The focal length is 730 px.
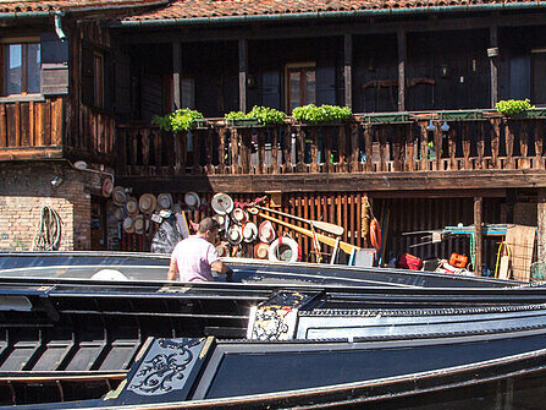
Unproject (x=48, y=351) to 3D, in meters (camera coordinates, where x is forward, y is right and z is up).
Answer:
(5.08, -1.41, -0.96)

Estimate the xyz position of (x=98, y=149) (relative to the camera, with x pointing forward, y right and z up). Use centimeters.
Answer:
(1289, -273, 85)

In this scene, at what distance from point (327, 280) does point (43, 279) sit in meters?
2.10

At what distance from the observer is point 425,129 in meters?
11.1

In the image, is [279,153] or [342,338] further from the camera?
[279,153]

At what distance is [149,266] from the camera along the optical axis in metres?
6.84

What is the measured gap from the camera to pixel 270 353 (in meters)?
3.98

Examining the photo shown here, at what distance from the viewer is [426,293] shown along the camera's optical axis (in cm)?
496

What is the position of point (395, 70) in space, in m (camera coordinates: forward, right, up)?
(12.67, 2.12, 2.32)

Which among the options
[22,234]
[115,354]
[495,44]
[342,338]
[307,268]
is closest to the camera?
[342,338]

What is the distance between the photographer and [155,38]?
1346cm

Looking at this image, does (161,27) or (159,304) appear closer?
(159,304)

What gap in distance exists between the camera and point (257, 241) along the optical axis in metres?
11.8

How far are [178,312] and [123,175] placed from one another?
8302 mm

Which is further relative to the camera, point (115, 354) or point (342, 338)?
point (115, 354)

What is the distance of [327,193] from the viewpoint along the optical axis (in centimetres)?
1156

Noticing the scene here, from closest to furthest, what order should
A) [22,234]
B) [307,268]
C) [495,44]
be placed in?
[307,268] < [495,44] < [22,234]

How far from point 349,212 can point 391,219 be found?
32.7 inches

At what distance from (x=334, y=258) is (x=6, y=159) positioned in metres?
5.54

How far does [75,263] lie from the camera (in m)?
6.87

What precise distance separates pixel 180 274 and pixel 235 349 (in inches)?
84.1

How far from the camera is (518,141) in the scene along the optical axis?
10520 mm

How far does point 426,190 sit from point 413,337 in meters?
7.12
